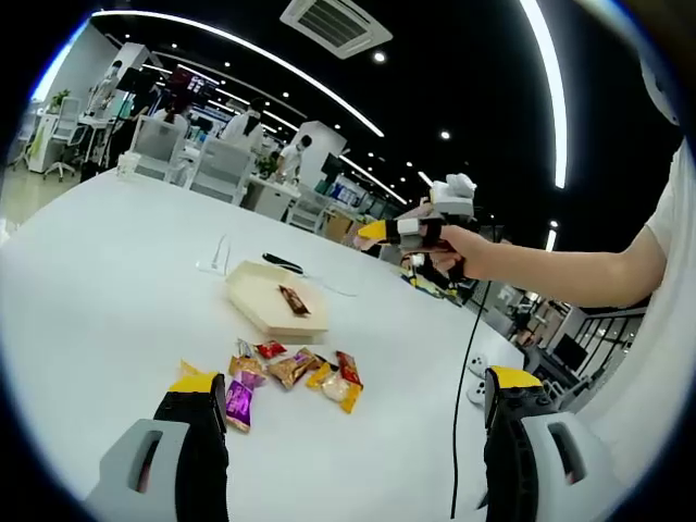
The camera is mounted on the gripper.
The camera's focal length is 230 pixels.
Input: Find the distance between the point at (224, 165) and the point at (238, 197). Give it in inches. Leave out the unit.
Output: 11.4
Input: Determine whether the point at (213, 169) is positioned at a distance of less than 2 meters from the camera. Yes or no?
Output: yes
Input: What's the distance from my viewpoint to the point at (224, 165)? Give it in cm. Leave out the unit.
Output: 145.5
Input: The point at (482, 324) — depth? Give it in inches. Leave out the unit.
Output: 57.4
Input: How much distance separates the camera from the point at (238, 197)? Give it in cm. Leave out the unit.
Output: 162.8
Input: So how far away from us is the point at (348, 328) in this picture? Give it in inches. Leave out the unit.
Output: 19.3
